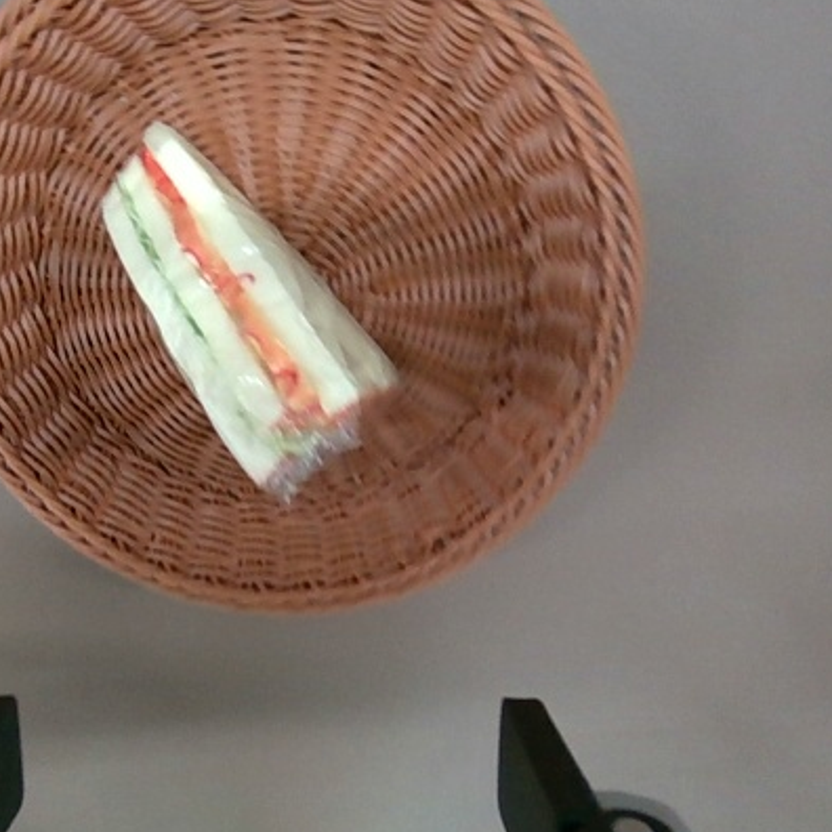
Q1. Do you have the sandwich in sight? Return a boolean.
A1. True

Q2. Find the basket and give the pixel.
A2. (532,164)

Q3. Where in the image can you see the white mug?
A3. I don't see any white mug in this image.

